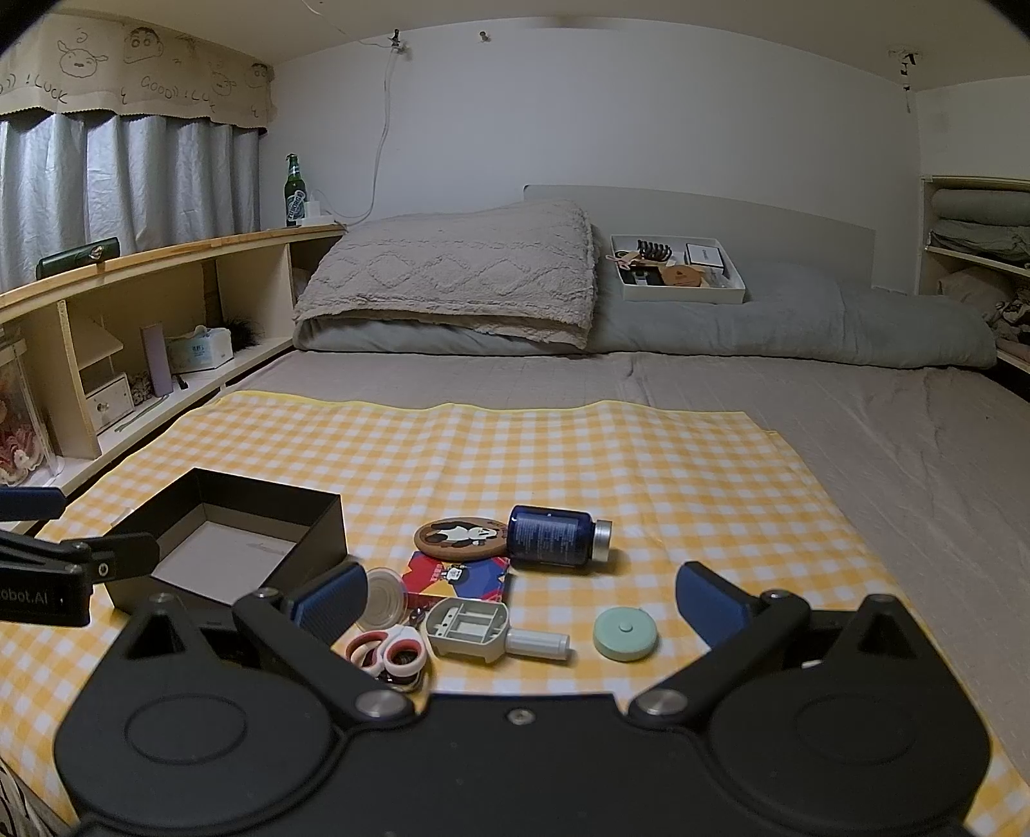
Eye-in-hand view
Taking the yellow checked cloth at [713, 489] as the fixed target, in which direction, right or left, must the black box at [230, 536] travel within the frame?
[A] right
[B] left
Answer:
[A]
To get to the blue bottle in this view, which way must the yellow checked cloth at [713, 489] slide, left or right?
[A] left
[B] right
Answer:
[A]
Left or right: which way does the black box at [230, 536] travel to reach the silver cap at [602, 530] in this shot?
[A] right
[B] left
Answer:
[A]
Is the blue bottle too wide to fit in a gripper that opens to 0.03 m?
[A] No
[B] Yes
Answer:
[B]
